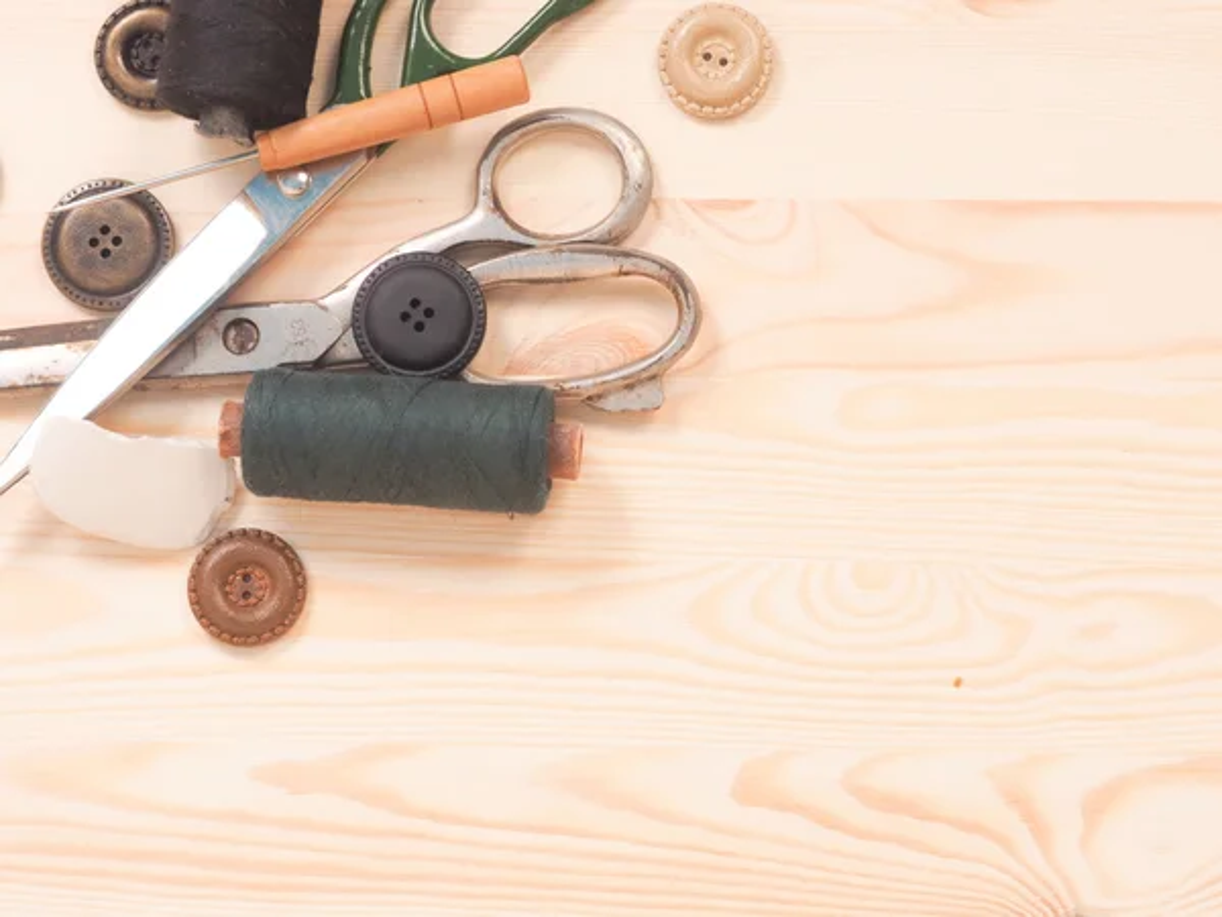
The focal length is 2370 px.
The estimated width of the black button with four holes at pixel <420, 316> is 1 inch.
A grasp on the dark brown button at pixel <106, 247> requires a jaw opening of about 1 inch.
From the lens, the white tailor's chalk is about 20 inches away.
The sewing accessory at pixel <369, 123> sits 20 inches from the camera.
The longest measurement of the sewing accessory at pixel <369, 123> is around 4 inches.
